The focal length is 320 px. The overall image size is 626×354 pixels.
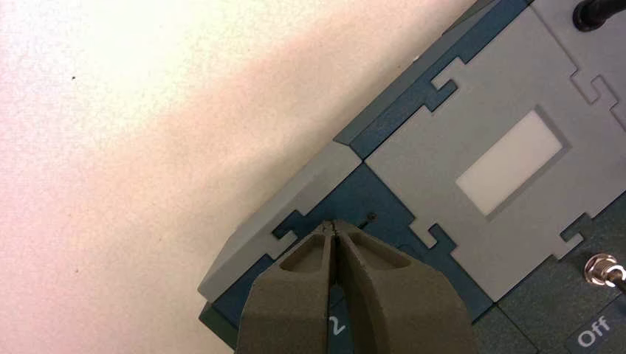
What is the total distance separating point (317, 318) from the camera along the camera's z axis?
70 millimetres

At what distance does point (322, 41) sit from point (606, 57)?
15.2 centimetres

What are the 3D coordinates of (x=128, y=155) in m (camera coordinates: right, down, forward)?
(-0.130, -0.017, 0.226)

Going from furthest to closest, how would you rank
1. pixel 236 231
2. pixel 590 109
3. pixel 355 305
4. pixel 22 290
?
pixel 22 290, pixel 236 231, pixel 590 109, pixel 355 305

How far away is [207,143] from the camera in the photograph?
227 mm

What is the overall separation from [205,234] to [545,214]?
211mm

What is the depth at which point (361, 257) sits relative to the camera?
97mm

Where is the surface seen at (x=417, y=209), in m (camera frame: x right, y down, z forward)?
(0.049, 0.014, 0.150)

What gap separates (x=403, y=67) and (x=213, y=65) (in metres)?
0.132

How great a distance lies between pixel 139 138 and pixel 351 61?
6.23 inches

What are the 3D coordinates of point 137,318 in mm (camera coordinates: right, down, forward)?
(-135, 107, 245)

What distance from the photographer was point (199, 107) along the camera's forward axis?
223 mm

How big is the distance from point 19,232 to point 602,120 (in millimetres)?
364

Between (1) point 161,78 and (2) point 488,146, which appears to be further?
(1) point 161,78

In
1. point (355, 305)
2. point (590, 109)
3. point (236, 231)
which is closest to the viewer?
point (355, 305)

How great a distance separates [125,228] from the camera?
234 millimetres

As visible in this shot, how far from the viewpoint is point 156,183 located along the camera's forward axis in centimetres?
23.0

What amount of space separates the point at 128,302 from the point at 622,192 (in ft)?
1.036

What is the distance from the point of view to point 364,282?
8.8 centimetres

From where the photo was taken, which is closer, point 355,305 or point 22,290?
point 355,305

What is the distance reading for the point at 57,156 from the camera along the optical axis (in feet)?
0.734

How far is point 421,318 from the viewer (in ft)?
0.229

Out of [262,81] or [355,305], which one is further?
[262,81]
